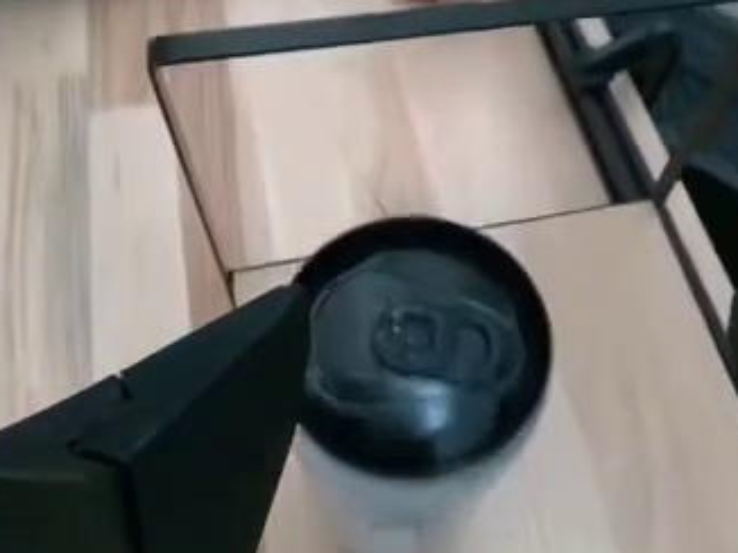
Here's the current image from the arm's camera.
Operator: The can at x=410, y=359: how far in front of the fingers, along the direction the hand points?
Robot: 2.6 cm
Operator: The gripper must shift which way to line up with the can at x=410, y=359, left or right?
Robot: left
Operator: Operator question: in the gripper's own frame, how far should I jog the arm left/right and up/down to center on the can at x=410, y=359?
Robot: left: 1.9 cm / down: 2.4 cm
